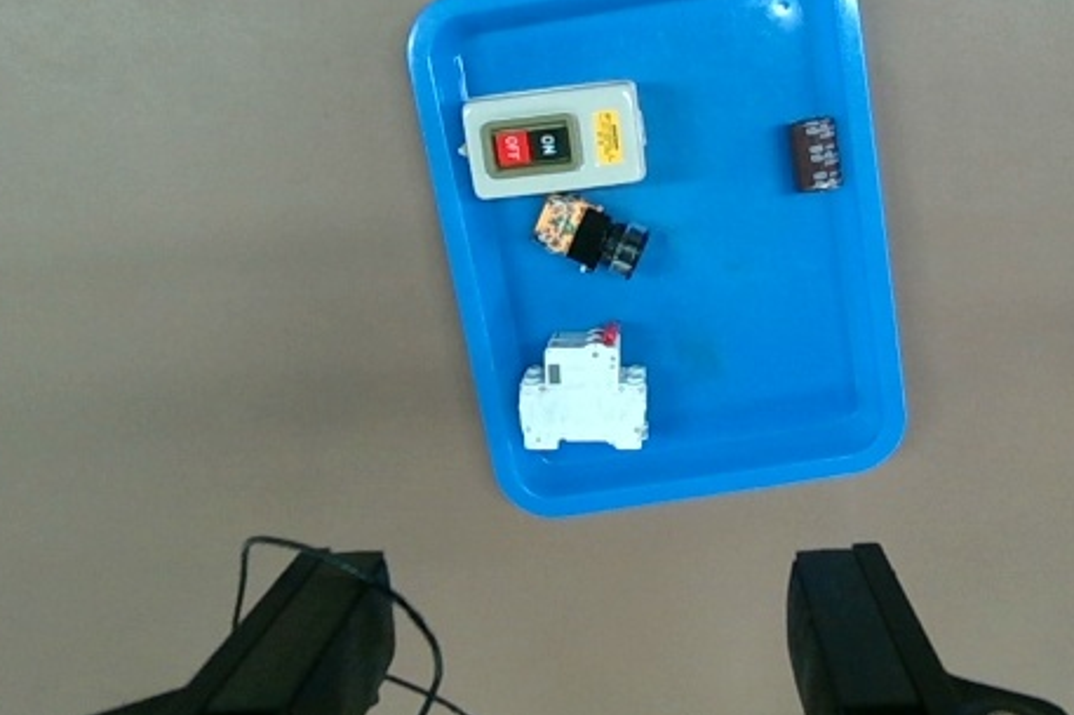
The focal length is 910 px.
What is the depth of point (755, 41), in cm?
55.1
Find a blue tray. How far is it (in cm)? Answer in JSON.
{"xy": [753, 311], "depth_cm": 58.7}
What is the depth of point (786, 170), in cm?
56.8
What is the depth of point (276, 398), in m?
0.603
